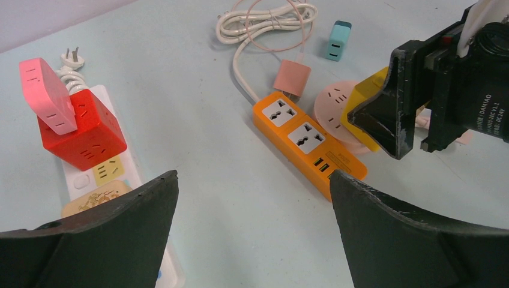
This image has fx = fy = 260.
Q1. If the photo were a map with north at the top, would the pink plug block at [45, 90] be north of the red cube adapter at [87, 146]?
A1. Yes

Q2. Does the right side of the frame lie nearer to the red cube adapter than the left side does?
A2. No

